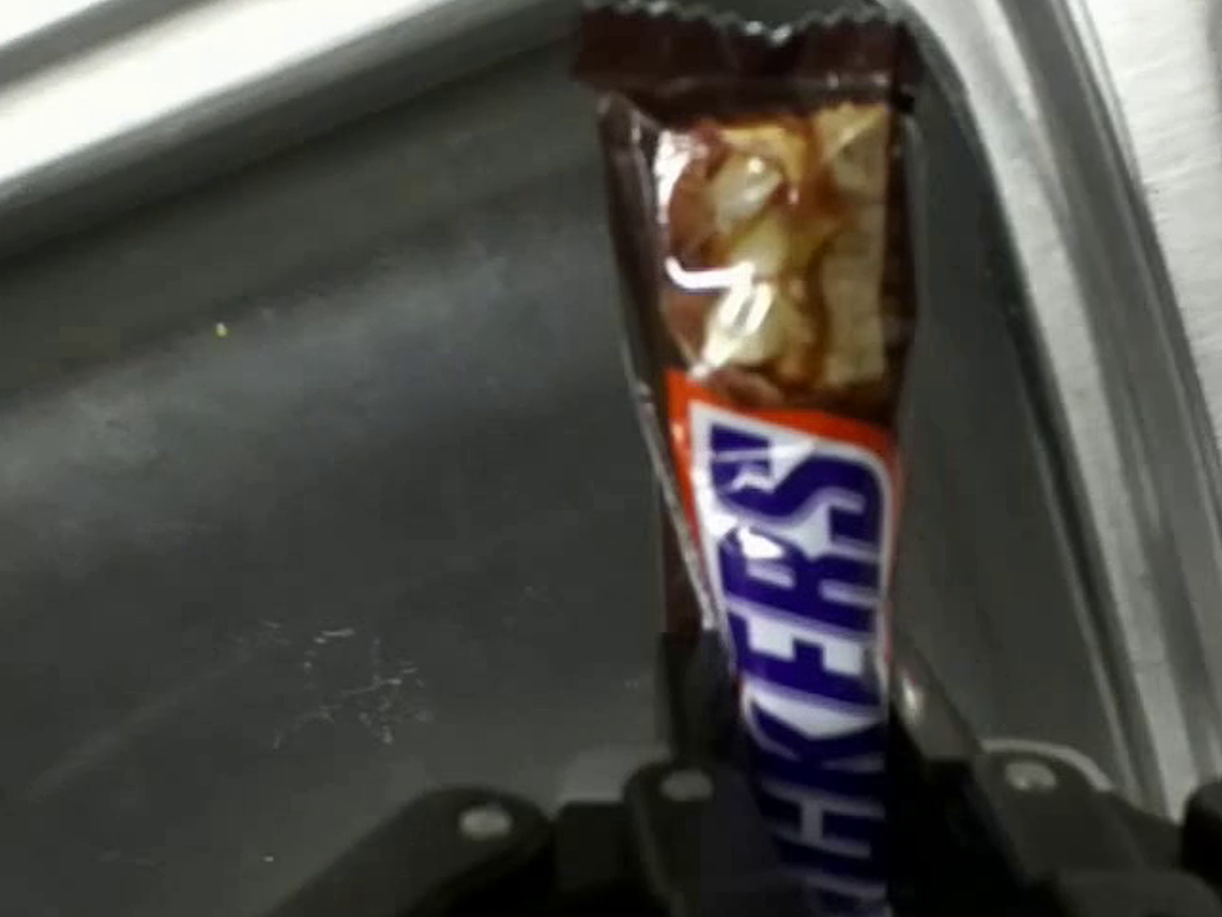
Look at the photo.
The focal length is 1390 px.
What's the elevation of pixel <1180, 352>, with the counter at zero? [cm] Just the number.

0.0

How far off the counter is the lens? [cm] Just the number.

24.9

